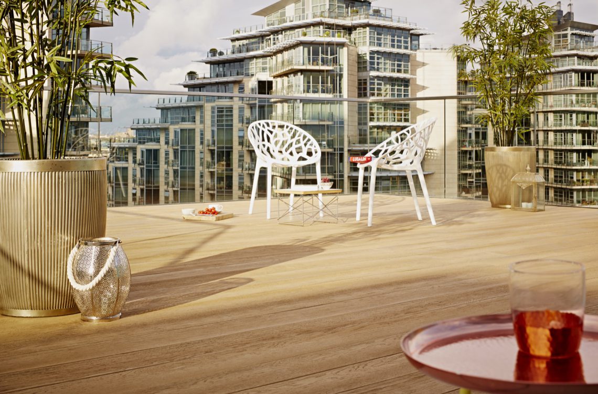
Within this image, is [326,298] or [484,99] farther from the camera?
[484,99]

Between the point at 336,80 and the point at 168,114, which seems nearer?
the point at 168,114

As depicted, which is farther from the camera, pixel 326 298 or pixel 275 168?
pixel 275 168

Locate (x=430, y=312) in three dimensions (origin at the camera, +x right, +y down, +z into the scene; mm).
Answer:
(417, 366, 2047)

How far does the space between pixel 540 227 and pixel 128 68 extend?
10.5ft

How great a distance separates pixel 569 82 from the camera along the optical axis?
5106 cm

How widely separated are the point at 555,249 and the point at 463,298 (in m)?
1.36

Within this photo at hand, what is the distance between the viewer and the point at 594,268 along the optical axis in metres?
2.82

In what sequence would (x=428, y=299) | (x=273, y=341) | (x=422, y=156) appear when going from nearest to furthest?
1. (x=273, y=341)
2. (x=428, y=299)
3. (x=422, y=156)

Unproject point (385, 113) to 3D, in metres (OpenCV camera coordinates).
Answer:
(0.99, -0.96, 7.46)

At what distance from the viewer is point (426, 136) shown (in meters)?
4.50

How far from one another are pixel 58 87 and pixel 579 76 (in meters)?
55.5

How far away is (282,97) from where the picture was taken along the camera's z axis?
6266 mm

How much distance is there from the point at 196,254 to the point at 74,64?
51.4 inches

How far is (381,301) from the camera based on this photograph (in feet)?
7.25

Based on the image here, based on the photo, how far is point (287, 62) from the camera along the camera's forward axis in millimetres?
56719

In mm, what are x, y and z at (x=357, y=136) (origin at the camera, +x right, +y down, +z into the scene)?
(648, -671, 7168)

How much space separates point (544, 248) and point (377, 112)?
453cm

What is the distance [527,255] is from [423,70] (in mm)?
61372

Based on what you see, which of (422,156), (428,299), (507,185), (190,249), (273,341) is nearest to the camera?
(273,341)

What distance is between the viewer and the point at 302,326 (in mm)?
1905

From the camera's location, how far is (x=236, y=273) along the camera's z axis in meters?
2.73

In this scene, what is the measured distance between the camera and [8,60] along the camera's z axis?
1995 millimetres
